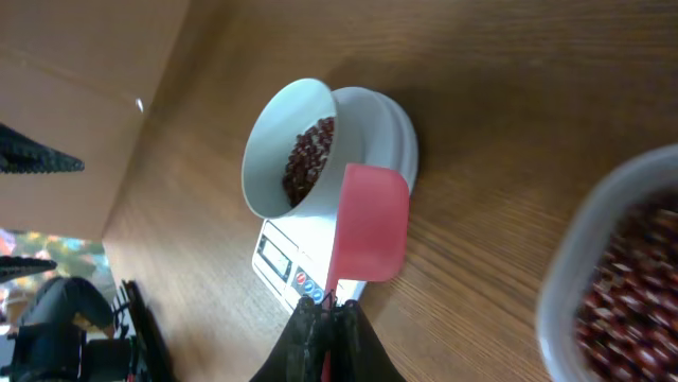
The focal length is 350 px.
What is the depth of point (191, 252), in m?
0.545
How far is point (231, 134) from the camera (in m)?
0.547
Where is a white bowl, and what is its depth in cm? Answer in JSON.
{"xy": [648, 174], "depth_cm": 13.1}
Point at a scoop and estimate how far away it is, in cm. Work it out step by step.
Location: (371, 231)
Endpoints: (363, 280), (381, 168)
Size in the image = sqrt((381 - 363)**2 + (280 - 168)**2) = 113 px
Physical size ~ 3.8 cm
Distance = focal length * physical size / size in the image = 350 * 3.8 / 113 = 11.8 cm
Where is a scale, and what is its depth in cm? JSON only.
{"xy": [292, 249], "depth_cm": 34.2}
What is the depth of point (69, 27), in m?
0.789
